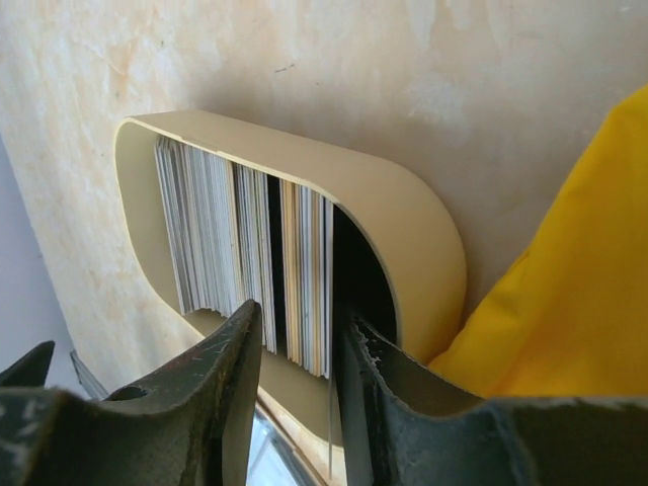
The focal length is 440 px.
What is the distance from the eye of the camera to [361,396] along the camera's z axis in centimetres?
7.8

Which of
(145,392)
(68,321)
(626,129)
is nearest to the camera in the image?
(145,392)

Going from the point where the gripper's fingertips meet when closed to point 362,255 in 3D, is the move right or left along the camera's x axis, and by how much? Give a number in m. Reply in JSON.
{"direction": "right", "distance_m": 0.022}

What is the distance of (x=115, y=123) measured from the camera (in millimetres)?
325

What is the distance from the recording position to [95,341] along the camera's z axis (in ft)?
2.134

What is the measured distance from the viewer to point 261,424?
28.7 centimetres

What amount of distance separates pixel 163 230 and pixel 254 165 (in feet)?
0.451

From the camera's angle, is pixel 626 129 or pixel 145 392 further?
pixel 626 129

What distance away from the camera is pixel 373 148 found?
0.159m

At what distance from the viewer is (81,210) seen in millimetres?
472

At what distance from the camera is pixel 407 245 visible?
0.119 m

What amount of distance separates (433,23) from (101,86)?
0.929 ft

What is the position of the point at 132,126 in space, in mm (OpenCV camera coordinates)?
(-94, -57, 210)

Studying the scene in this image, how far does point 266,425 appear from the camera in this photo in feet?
0.935

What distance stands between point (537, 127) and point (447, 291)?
51mm

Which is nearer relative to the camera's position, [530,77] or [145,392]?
[145,392]

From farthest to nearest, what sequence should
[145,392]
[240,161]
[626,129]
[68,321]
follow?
[68,321], [240,161], [626,129], [145,392]

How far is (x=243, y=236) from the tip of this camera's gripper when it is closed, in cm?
4.5

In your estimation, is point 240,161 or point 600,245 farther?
point 240,161

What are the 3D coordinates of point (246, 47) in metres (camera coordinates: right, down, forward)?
(-0.034, -0.086, 0.191)

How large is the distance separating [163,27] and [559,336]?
0.780ft

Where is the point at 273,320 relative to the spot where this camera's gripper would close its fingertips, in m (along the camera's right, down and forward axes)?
(-0.012, 0.011, 0.035)

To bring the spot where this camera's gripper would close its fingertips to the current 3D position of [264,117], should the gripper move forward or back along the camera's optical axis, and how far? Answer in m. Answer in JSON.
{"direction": "forward", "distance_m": 0.048}

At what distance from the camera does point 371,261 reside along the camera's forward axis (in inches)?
5.93

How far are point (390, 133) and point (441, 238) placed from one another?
0.044 meters

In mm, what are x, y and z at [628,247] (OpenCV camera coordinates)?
(69, 1, 102)

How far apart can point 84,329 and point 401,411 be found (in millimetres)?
751
